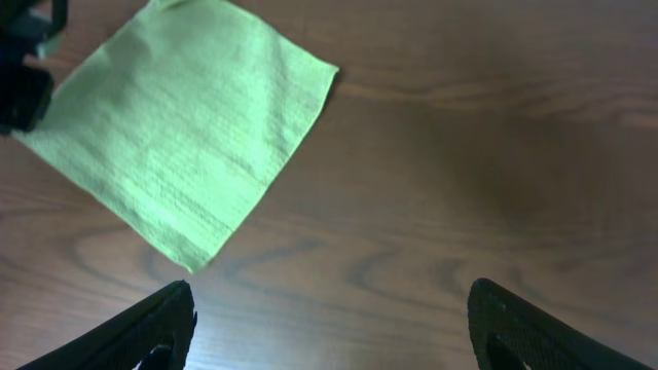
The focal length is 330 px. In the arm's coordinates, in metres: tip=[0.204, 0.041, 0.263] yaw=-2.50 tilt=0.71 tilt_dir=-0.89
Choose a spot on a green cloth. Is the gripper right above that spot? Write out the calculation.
Green cloth: pixel (181, 116)
Where the gripper would land: (336, 287)
Gap right in the picture ≈ -0.193 m
Gap up in the picture ≈ 0.201 m
Picture right, in the arm's axes = (cos(yaw), sin(yaw)) = (cos(-2.50), sin(-2.50)) = (-0.801, -0.598)
Picture up, in the arm's axes = (-sin(yaw), cos(yaw)) = (0.598, -0.801)
Move = gap right × picture right + gap up × picture up = -0.193 × (-0.801, -0.598) + 0.201 × (0.598, -0.801) = (0.275, -0.046) m
New position = tip + move = (0.204, 0.041) + (0.275, -0.046) = (0.479, -0.005) m
Length of the move = √(0.275² + (-0.046)²) = 0.279 m
Lined up (within 0.02 m)? 0.279 ≥ 0.02, so no
